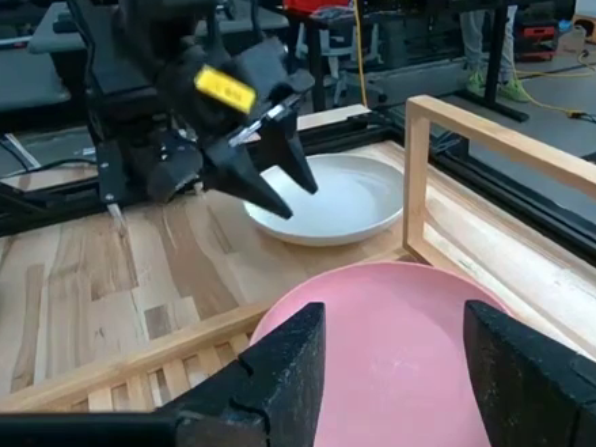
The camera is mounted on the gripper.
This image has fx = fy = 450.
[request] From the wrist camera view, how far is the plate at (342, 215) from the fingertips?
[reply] 43.2 centimetres.
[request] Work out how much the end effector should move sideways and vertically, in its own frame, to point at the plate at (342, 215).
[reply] Left: 3.0 centimetres; down: 10.1 centimetres.
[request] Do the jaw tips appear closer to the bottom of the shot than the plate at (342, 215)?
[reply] Yes.
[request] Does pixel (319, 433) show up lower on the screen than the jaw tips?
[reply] Yes.
